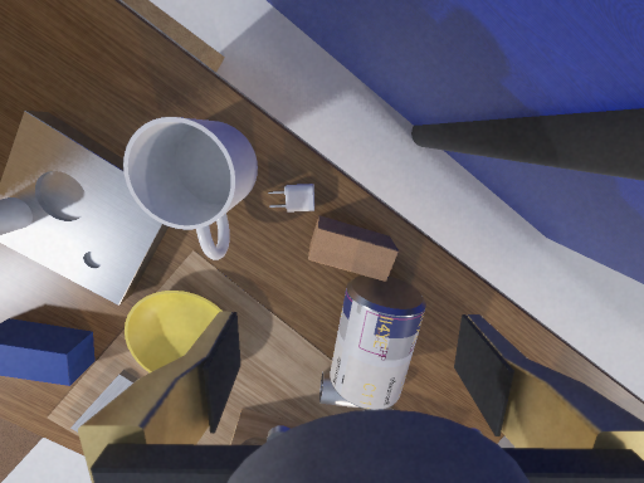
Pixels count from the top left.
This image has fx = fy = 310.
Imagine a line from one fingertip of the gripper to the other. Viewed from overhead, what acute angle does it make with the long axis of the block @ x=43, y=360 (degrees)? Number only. 10
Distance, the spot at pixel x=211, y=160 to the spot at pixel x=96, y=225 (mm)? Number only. 122
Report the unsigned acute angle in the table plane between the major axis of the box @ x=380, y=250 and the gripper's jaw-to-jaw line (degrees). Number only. 16
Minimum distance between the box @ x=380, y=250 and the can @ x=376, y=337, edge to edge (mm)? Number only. 10
